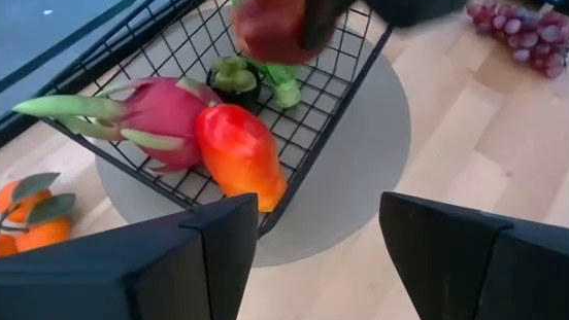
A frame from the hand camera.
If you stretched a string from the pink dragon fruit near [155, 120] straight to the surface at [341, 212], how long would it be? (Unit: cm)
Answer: The distance is about 19.6 centimetres.
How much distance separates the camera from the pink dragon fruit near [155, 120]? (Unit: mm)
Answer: 256 millimetres from the camera.
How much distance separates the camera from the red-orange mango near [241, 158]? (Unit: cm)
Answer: It's about 26.1 centimetres away.
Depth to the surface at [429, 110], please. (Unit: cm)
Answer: Roughly 40.8 centimetres.
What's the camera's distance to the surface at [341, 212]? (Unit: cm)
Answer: 33.9 centimetres, roughly.
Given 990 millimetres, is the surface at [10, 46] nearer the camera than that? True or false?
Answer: false
